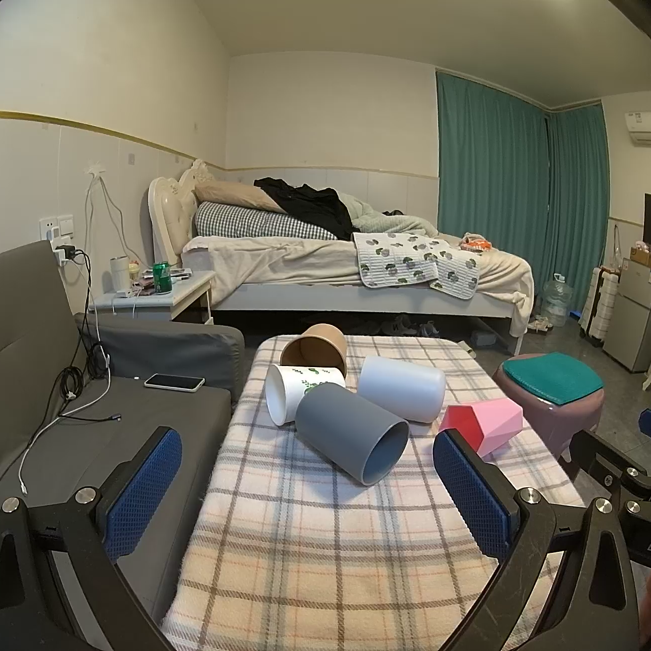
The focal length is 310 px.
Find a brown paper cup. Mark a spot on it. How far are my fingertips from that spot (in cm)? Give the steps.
Where the fingertips would meet: pixel (305, 423), depth ≈ 13.1 cm
Brown paper cup: pixel (315, 348), depth ≈ 40.9 cm
Ahead = object depth − fingertip depth = 40.9 − 13.1 = 27.8 cm
Right of the fingertips ≈ 1.3 cm
Down from the fingertips ≈ -2.7 cm
Total distance = √(ahead² + right² + down²) = √(27.8² + 1.3² + (-2.7)²) = 28.0 cm
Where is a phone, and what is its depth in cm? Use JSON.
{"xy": [175, 382], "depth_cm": 78.8}
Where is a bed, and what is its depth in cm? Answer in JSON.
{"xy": [343, 261], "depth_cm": 147.1}
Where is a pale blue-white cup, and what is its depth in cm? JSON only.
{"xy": [400, 388], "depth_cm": 34.0}
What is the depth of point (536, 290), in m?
2.844
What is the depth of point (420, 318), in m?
1.781
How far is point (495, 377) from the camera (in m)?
0.598
